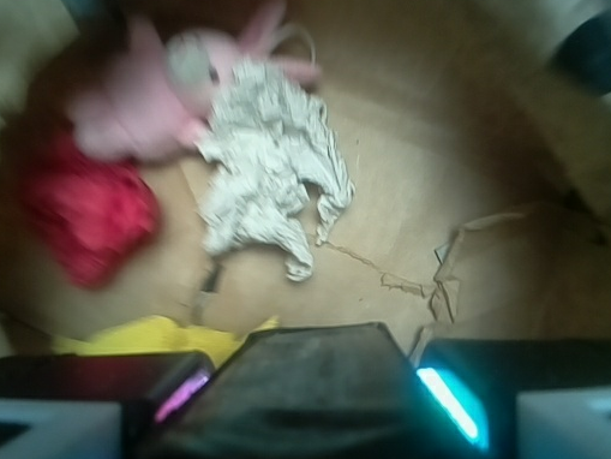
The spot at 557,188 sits 18.7 cm from the camera.
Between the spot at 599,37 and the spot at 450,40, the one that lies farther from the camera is the spot at 450,40.
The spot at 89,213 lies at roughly 14.6 cm from the camera.
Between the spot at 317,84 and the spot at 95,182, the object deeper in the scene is the spot at 317,84.
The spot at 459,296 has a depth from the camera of 19.2 cm.
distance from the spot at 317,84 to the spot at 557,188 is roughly 12.6 cm
